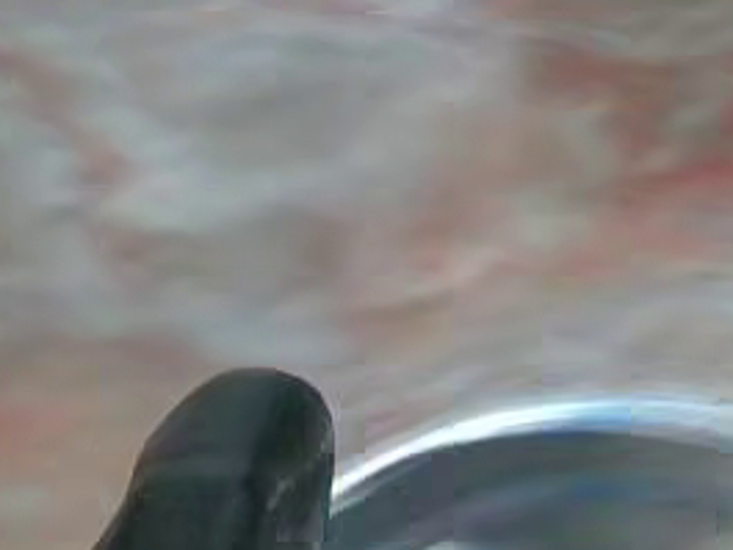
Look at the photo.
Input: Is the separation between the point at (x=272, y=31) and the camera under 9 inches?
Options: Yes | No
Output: No
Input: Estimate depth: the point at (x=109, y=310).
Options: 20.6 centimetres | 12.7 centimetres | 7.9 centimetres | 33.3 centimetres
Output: 33.3 centimetres
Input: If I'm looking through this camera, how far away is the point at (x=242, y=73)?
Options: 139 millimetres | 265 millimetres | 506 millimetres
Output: 506 millimetres
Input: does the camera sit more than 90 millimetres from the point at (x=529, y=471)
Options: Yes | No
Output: Yes
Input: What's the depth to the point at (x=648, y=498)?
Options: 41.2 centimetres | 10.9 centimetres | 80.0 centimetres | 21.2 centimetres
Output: 21.2 centimetres
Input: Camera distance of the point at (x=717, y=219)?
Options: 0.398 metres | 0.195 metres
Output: 0.398 metres
